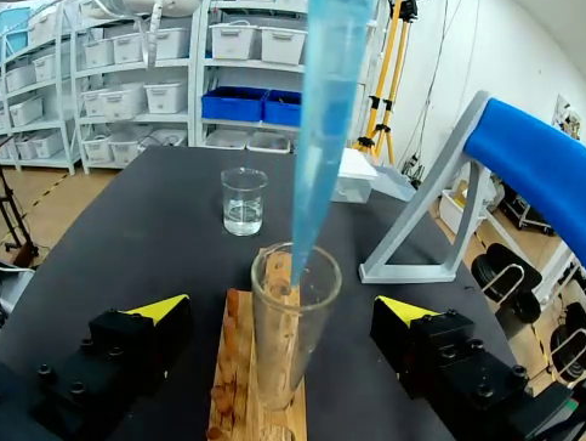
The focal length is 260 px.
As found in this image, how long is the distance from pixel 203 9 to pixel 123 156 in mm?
1287

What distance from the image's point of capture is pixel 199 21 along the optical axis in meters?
1.200

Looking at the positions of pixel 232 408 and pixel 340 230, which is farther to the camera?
pixel 340 230

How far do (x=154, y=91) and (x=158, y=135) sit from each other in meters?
0.396

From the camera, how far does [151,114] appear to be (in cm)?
157.7

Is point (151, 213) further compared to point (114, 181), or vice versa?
point (114, 181)

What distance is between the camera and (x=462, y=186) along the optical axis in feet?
5.913

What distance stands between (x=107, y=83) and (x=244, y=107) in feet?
5.162

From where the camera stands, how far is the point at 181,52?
1404mm

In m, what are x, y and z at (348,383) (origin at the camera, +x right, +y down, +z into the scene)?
(0.057, 0.163, 0.215)

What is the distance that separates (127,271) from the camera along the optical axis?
280 millimetres

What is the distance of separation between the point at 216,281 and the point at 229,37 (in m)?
1.545

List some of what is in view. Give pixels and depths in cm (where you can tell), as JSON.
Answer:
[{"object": "pale wooden test-tube rack", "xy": [238, 412], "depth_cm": 16.7}, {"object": "clear glass test tube", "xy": [286, 333]}]

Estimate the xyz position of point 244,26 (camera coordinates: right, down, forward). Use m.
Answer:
(-0.282, -1.162, 1.193)

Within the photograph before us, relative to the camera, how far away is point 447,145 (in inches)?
9.07

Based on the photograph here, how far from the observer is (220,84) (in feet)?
6.369

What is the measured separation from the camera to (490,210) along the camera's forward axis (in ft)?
7.463
